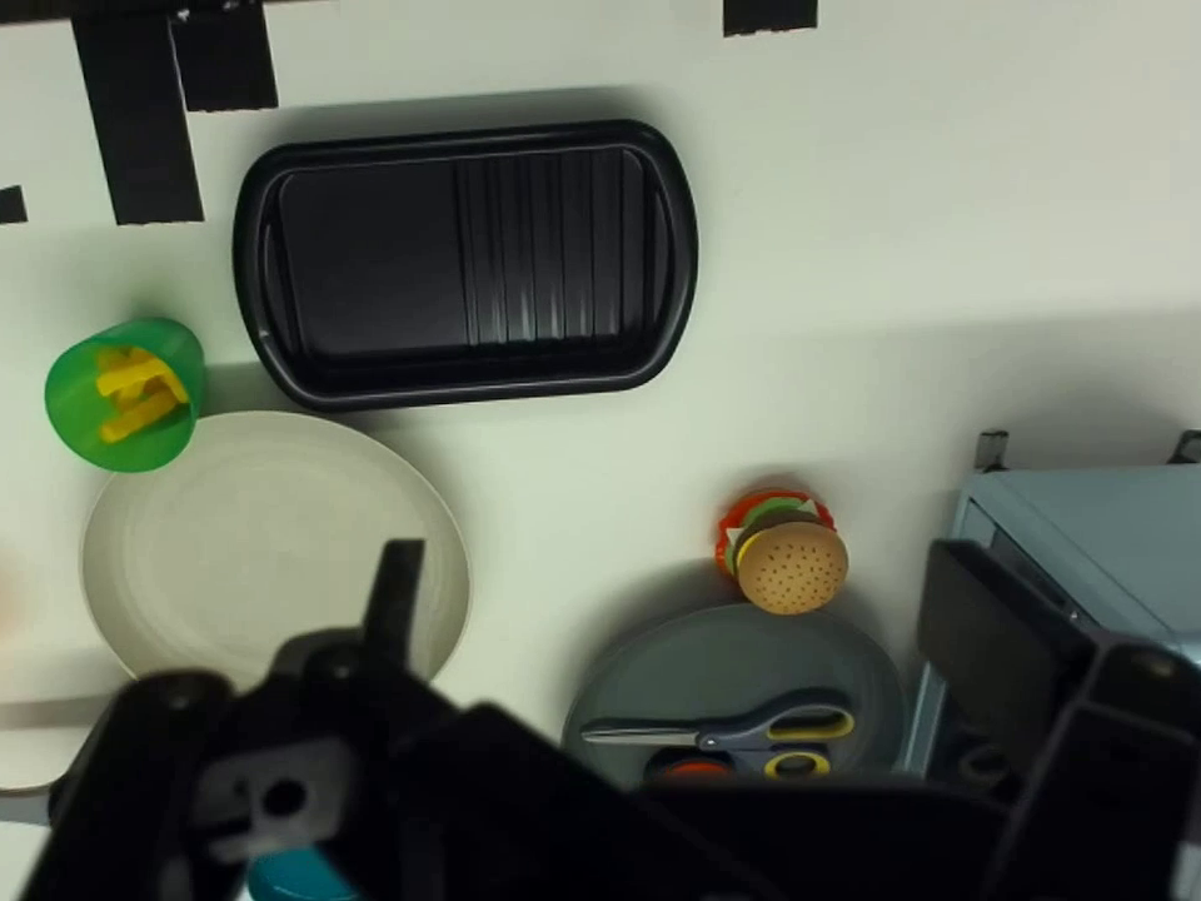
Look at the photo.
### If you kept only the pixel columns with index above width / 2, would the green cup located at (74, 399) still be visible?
no

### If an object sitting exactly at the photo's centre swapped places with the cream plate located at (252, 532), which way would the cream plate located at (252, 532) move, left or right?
right

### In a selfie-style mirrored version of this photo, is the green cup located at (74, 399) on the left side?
no

